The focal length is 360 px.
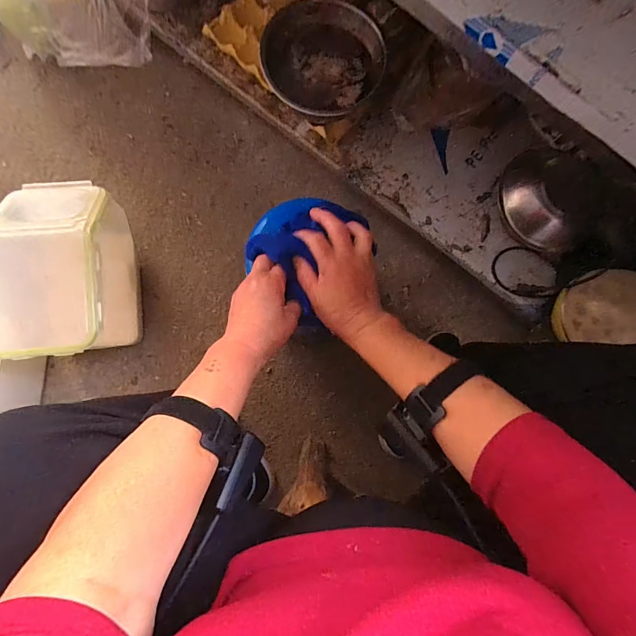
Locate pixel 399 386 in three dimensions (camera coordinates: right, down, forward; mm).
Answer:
(78, 65, 345)

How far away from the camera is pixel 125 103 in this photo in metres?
0.68

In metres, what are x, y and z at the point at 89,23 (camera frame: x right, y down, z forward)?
(-0.346, -0.447, 0.549)

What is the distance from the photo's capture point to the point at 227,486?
312 millimetres

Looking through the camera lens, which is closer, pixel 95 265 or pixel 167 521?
pixel 167 521

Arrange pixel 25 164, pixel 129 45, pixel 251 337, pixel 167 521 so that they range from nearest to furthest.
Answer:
1. pixel 167 521
2. pixel 251 337
3. pixel 129 45
4. pixel 25 164

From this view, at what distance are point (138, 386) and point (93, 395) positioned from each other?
0.263ft

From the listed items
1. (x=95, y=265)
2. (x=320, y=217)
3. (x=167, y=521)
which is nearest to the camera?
(x=167, y=521)

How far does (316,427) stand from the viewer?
67.1cm

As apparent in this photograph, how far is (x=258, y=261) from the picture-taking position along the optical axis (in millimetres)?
412

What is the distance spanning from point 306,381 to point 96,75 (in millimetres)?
691

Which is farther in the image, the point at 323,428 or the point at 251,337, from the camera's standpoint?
the point at 323,428

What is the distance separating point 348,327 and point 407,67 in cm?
44.8

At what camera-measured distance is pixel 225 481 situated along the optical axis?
1.027 feet

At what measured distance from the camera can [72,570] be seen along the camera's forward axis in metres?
0.20

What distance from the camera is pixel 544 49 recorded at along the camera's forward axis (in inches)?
11.52

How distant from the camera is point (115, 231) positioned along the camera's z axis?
564 millimetres

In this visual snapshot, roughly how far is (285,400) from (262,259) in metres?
0.35

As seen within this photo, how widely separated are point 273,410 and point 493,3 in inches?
24.20

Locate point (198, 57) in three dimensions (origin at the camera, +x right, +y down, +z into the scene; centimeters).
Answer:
(-20.5, -44.6, 62.1)

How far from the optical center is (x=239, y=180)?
0.70 metres

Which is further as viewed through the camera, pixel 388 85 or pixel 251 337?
pixel 388 85

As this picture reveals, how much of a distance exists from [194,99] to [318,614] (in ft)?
2.60
